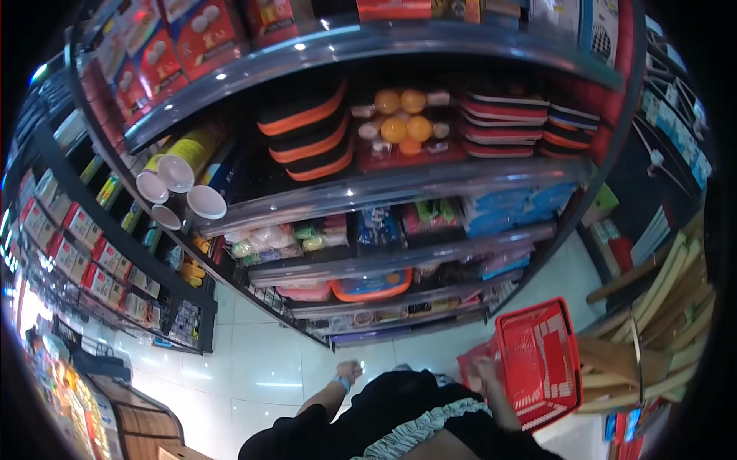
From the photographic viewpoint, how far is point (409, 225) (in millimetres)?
584

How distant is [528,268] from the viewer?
73.3 centimetres

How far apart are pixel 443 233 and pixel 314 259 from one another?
0.33m

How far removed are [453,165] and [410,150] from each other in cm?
8.4

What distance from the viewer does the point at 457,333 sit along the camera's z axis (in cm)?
137.7

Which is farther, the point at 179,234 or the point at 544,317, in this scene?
the point at 544,317

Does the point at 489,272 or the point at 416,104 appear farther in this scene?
the point at 489,272

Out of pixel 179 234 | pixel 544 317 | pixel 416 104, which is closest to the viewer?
pixel 416 104

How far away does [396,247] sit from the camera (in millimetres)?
576

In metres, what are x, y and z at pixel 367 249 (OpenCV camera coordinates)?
(0.014, 0.053, 0.578)

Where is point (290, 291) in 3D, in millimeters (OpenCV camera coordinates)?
(-234, 209, 738)

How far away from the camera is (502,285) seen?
93.7cm

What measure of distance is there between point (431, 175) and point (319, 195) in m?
0.20

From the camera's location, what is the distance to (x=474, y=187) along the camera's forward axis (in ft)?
1.40

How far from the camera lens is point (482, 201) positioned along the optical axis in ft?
1.50

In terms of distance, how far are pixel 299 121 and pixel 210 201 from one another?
0.568 ft

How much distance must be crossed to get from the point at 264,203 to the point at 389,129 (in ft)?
0.83

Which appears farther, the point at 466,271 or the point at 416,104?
the point at 466,271

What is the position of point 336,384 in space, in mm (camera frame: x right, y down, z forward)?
(-65, 403, 511)

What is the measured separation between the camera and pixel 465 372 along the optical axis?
1.02 meters

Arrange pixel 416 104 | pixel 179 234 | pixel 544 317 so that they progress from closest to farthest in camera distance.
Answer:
pixel 416 104
pixel 179 234
pixel 544 317

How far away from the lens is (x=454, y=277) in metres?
0.74

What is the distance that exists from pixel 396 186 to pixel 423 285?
553 millimetres
